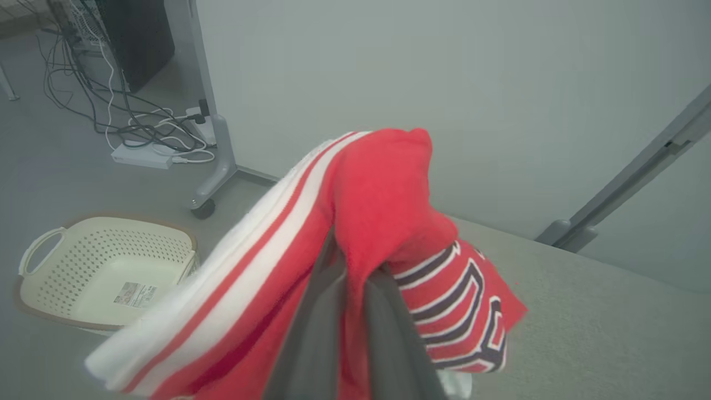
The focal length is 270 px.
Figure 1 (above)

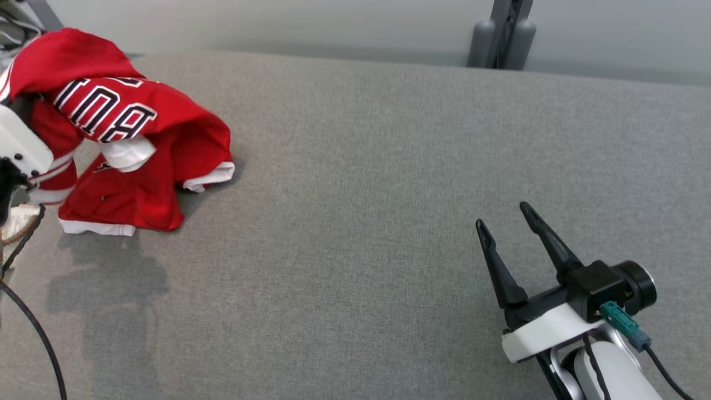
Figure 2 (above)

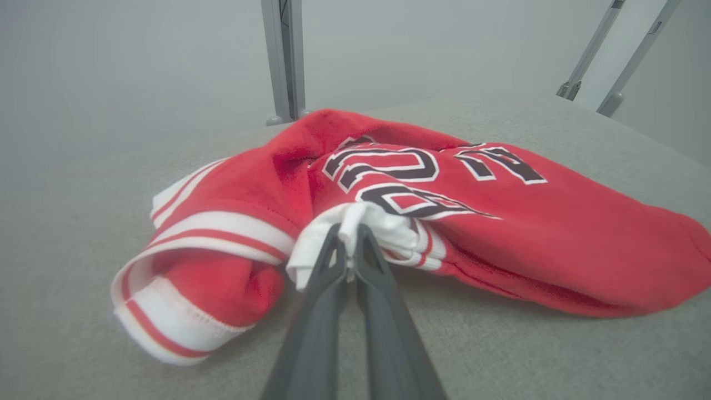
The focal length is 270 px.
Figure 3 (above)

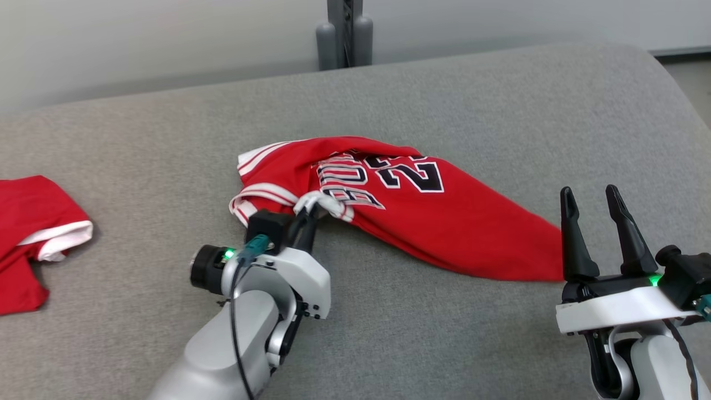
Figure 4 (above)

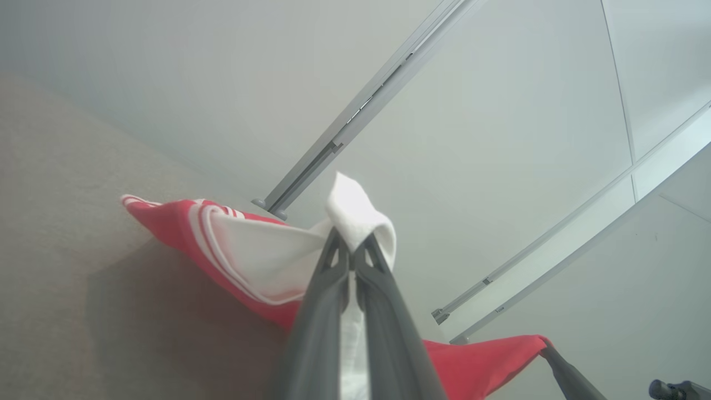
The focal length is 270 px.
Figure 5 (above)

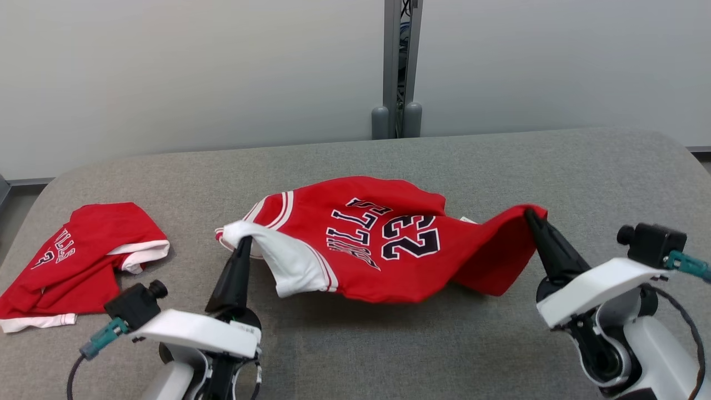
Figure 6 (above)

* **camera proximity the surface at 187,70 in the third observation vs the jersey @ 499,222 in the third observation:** The jersey @ 499,222 in the third observation.
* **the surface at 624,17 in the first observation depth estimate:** 0.383 m.
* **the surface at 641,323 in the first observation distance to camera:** 0.336 m.
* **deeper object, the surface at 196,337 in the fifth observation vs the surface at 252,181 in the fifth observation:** The surface at 252,181 in the fifth observation.
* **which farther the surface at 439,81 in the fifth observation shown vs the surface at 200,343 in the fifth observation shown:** The surface at 439,81 in the fifth observation shown.
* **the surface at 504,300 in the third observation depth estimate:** 0.168 m.
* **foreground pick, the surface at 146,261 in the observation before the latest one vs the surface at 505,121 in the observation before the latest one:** The surface at 146,261 in the observation before the latest one.
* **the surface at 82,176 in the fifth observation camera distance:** 0.246 m.
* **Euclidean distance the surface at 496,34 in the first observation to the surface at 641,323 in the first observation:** 0.472 m.
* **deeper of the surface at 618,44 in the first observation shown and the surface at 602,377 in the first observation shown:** The surface at 618,44 in the first observation shown.
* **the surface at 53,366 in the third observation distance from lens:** 0.124 m.
